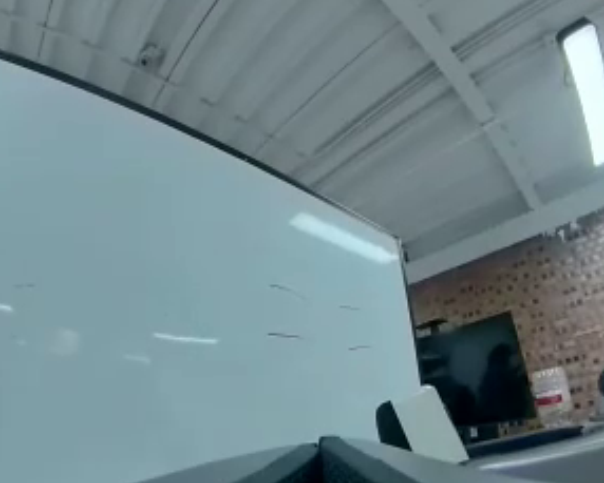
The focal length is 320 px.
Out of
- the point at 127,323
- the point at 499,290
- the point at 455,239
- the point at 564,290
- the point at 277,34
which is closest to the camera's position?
the point at 127,323

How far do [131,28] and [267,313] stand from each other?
161.5 centimetres

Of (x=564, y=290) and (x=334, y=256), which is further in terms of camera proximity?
(x=564, y=290)

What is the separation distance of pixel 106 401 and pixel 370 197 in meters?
2.434

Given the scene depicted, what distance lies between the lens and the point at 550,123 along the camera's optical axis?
169.0 cm

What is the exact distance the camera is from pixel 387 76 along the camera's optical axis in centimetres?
164.3

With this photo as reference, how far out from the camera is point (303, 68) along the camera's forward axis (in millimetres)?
1611

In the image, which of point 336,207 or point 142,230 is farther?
point 336,207

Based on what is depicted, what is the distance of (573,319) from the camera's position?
5.914ft

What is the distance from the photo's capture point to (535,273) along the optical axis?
210.2cm

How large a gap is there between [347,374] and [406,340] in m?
0.251

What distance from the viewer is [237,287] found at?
494 mm

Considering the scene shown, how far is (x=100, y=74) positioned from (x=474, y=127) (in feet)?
7.234

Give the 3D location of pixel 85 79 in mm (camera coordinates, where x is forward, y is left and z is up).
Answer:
(1523, 1178, 925)

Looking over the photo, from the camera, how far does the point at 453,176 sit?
227.1 cm

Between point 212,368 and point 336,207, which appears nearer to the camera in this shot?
point 212,368

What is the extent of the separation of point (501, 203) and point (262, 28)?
85.81 inches

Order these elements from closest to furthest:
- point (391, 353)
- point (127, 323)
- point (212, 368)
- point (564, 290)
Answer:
point (127, 323) < point (212, 368) < point (391, 353) < point (564, 290)

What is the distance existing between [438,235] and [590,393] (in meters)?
1.768

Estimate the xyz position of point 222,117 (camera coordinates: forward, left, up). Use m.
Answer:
(1.861, 0.470, 0.749)

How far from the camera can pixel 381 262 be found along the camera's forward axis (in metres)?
0.809

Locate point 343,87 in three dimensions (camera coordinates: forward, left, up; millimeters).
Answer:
(1711, -220, 860)

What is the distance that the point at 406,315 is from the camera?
0.791m
